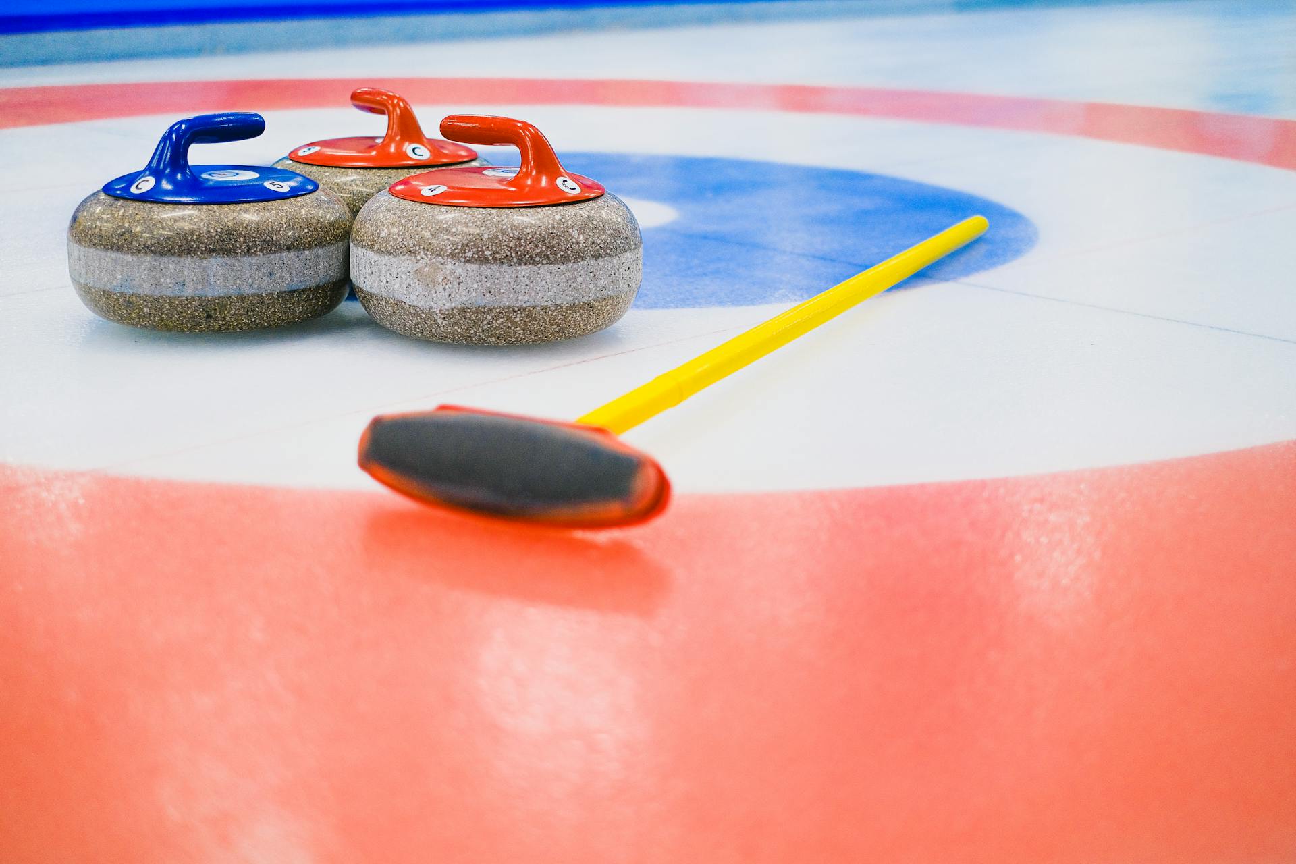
Quick one: depth of the curling stone near <497, 248>?
Options: 195 centimeters | 329 centimeters
=> 195 centimeters
What's the real length of the blue curling stone handle near <208, 179>, longest dimension?
Options: 39 centimeters | 22 centimeters | 12 centimeters | 72 centimeters
=> 22 centimeters
I need the width of the curling stone near <497, 248>.
Options: 29 centimeters | 14 centimeters | 6 centimeters | 3 centimeters
=> 29 centimeters
